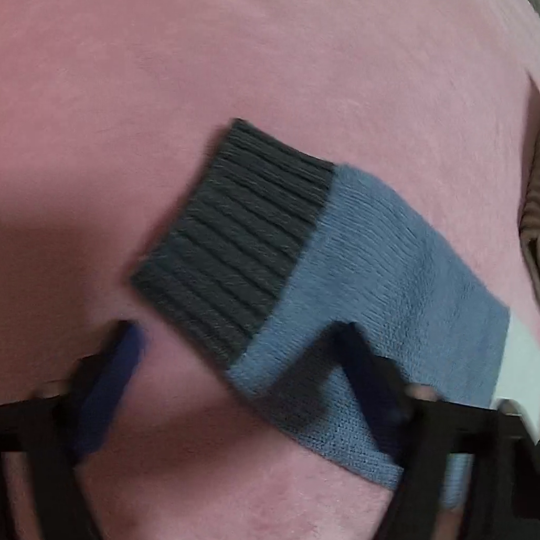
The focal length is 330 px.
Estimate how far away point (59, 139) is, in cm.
10.4
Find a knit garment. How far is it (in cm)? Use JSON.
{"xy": [284, 243], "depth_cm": 11.2}
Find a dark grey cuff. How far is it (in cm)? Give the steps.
Location: (216, 274)
Edges: (186, 206), (289, 274)
Span in the image = sqrt((289 - 186)^2 + (274 - 206)^2) = 123 px
Physical span ≈ 4.2 cm
Depth = focal length * physical span / span in the image = 330 * 4.2 / 123 = 11.3 cm
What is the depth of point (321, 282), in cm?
11.4
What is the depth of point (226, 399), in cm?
10.5
